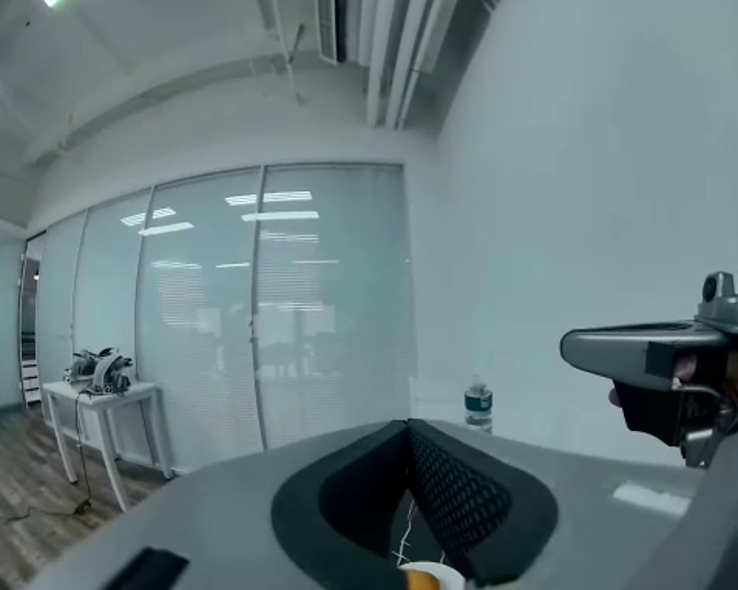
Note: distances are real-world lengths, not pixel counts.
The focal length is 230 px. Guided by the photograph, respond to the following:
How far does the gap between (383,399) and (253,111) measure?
2.547m

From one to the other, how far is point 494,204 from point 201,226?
1.952m

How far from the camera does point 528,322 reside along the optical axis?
73.2 cm

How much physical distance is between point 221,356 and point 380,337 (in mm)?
1107

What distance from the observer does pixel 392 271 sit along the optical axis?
1574 millimetres

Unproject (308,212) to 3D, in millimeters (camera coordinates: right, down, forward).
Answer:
(-439, -581, 1611)

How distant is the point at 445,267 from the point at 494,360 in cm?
76.7

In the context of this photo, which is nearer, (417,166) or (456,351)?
(456,351)

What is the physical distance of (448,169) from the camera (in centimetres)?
146.6

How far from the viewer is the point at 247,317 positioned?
60.00 inches

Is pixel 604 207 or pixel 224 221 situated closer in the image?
pixel 604 207

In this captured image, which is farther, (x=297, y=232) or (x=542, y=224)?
(x=297, y=232)

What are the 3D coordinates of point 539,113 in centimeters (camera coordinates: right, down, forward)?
(57.9, -66.6, 57.2)

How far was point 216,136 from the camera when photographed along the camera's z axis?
1.650 metres

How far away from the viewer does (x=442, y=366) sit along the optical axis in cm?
146.4

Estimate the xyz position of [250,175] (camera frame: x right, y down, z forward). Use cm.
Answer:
(-92.6, -90.9, 163.7)

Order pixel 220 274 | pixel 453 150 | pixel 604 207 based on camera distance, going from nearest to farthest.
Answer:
1. pixel 604 207
2. pixel 453 150
3. pixel 220 274

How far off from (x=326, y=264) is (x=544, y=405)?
142.7 centimetres

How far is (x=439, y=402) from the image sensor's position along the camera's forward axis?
1.094 m

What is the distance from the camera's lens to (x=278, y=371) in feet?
4.893

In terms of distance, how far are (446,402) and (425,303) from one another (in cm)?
66.2

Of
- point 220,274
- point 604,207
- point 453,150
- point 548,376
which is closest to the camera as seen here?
point 604,207

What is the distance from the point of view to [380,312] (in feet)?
5.061
